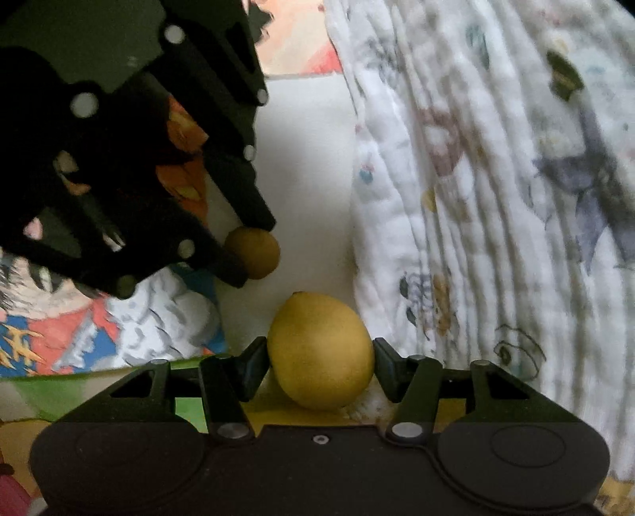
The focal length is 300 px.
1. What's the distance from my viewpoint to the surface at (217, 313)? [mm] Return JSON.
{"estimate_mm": 150}
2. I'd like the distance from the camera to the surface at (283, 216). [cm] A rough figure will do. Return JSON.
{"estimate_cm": 16}
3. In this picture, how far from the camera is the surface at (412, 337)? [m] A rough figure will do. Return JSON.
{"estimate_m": 0.17}
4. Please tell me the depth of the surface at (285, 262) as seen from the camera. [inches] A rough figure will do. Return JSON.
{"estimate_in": 7}
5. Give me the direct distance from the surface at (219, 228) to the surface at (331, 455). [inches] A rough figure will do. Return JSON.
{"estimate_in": 5}
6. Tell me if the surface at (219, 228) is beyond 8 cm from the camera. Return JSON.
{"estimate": true}
